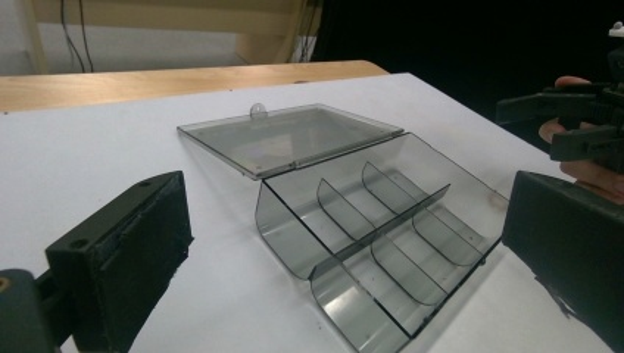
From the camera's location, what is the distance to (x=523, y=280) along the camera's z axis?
0.861ft

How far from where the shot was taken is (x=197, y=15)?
1.39 metres

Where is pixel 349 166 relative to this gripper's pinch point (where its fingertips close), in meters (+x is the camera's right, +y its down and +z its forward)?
(0.022, -0.010, 0.162)

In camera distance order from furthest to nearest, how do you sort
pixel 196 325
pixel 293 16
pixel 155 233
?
pixel 293 16 → pixel 196 325 → pixel 155 233

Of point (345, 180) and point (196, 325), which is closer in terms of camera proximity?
point (196, 325)

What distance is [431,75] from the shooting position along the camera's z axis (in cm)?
109.2

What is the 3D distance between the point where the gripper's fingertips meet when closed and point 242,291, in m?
0.12

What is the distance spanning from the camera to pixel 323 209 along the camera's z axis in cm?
26.0

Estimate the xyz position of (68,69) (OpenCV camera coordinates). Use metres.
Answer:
(-1.051, -0.461, 1.366)

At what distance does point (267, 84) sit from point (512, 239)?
42.3cm

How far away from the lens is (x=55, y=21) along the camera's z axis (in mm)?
1137

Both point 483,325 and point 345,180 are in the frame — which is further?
point 345,180

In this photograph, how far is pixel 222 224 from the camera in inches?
8.84

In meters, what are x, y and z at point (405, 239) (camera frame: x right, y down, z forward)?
(0.076, 0.051, 0.261)

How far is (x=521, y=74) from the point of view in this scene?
0.88 metres

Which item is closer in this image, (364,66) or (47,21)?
(364,66)

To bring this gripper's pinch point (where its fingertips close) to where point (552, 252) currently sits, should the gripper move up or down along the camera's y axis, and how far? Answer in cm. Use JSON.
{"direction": "down", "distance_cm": 1.8}

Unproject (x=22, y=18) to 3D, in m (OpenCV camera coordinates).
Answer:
(-1.052, -0.576, 1.157)

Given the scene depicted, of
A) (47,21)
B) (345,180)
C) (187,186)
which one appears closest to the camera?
(187,186)

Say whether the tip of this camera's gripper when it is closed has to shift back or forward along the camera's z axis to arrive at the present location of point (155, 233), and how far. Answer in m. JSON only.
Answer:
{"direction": "back", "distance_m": 0.047}

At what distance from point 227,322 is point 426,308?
13.0 centimetres

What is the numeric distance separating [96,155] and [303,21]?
1.64 metres

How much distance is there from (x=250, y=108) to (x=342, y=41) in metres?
1.20

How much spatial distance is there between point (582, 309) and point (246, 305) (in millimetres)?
155

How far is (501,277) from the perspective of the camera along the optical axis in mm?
259

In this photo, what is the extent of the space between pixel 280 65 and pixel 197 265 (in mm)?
417

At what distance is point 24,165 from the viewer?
0.22m
